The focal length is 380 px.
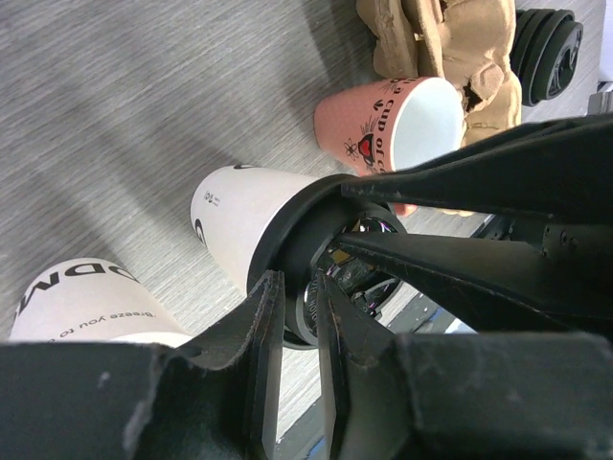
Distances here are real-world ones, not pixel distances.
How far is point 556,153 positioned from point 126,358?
0.09 meters

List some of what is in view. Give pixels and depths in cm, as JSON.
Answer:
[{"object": "cup wall", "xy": [235, 212], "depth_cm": 18.6}]

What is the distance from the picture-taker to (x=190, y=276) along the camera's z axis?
0.26 metres

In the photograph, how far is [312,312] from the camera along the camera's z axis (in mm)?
163

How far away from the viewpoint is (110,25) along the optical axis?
0.619ft

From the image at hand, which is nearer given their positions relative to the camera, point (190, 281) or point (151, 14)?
point (151, 14)

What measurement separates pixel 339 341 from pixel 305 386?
0.33 meters

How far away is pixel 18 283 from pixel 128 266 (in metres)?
0.06

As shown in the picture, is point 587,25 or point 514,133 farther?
point 587,25

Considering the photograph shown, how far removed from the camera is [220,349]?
7.2 cm

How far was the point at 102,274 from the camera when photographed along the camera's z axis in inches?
7.58

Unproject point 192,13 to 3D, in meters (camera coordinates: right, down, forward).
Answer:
(-0.064, -0.122, 0.209)

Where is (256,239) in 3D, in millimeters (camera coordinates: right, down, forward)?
(-22, 3, 162)

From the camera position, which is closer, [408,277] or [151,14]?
[408,277]

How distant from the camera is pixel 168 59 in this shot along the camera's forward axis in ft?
0.69

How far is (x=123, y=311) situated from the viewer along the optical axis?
6.05 inches

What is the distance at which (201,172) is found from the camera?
24.2 cm

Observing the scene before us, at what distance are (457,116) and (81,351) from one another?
252mm
